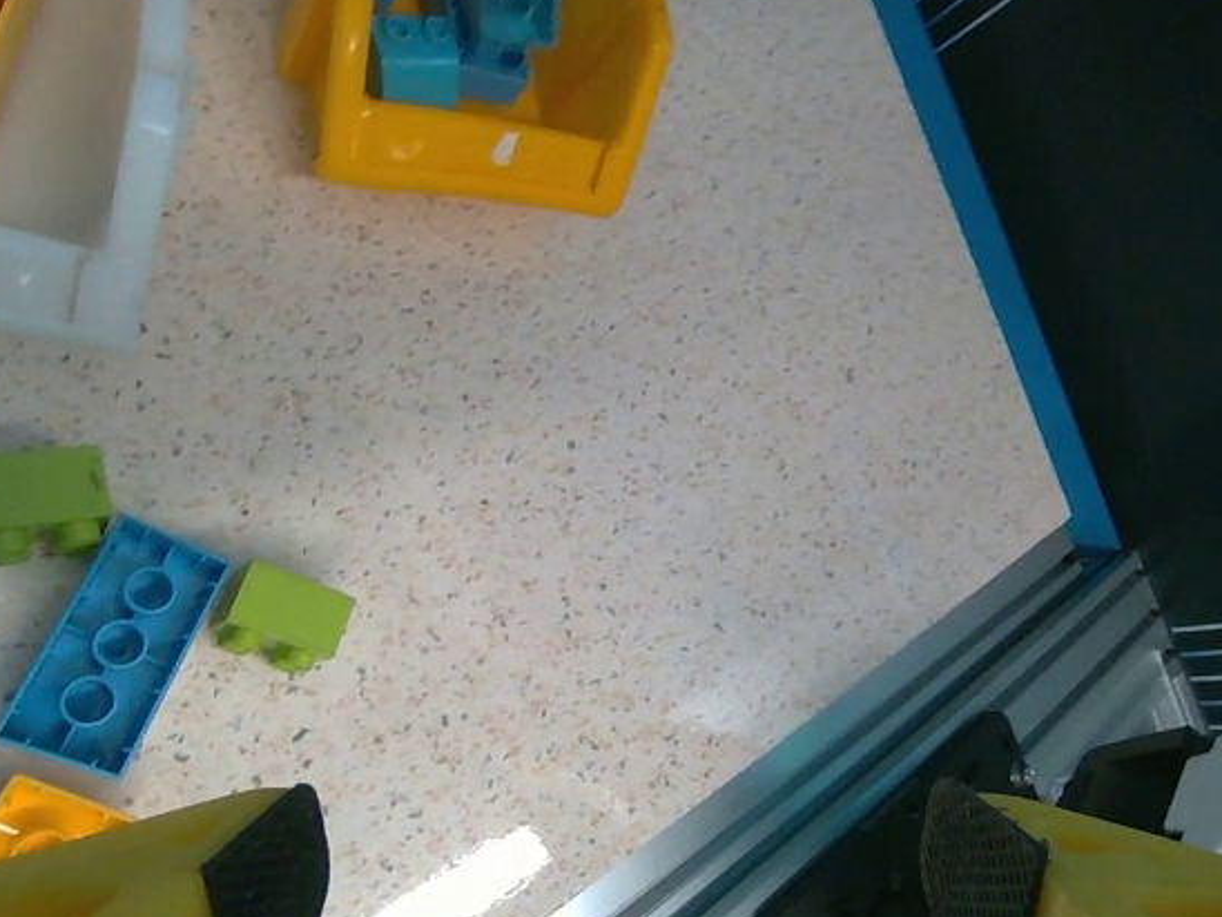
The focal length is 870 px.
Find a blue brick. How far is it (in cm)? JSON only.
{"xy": [88, 699], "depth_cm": 22.7}
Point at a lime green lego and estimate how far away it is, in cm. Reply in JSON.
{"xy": [23, 496], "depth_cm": 21.6}
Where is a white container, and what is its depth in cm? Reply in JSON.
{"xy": [32, 242], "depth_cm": 21.5}
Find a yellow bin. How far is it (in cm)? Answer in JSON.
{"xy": [558, 150], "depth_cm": 31.9}
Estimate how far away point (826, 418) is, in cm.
43.7
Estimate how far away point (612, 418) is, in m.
0.362
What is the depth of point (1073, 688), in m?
0.516
